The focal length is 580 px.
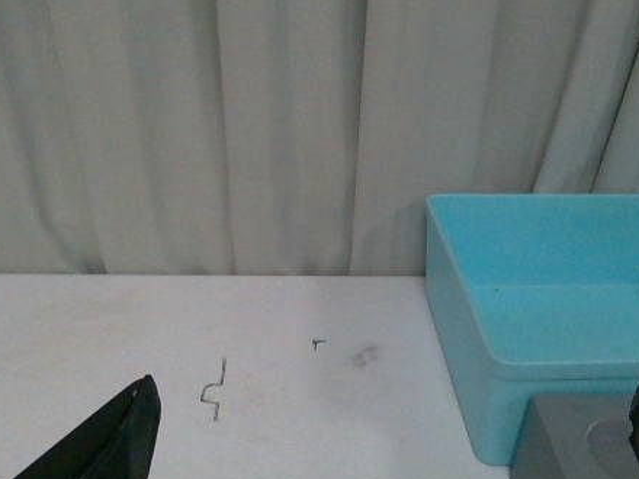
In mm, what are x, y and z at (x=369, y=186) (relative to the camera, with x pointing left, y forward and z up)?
(-46, 532, 48)

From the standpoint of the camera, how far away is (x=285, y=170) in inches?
20.84

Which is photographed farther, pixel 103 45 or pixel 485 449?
pixel 103 45

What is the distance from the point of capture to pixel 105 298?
56.9cm

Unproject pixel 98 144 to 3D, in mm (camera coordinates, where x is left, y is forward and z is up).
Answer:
(190, 505, 82)

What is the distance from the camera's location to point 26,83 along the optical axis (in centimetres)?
49.2

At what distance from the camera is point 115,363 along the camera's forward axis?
19.15 inches

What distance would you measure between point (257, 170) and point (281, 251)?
98 millimetres

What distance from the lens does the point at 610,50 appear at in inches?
18.50

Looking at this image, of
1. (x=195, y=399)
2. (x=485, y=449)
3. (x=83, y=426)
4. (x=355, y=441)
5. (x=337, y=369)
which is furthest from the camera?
(x=337, y=369)

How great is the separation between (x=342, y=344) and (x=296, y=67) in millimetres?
237

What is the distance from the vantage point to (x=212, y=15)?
46.5 centimetres

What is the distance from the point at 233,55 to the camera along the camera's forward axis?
0.465 m

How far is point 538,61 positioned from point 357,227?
0.705ft

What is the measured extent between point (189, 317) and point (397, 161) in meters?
0.239

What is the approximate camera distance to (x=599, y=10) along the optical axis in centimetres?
45.0

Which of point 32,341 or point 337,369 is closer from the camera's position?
point 337,369

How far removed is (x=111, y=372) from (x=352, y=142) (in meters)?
0.283

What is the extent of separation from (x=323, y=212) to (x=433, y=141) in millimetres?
124

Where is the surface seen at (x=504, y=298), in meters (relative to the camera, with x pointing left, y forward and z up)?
(-0.182, 0.563, -0.058)

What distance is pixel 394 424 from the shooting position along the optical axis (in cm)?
42.7

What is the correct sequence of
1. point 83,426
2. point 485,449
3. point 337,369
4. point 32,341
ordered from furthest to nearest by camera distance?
point 32,341, point 337,369, point 485,449, point 83,426

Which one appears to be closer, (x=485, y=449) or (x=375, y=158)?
(x=485, y=449)
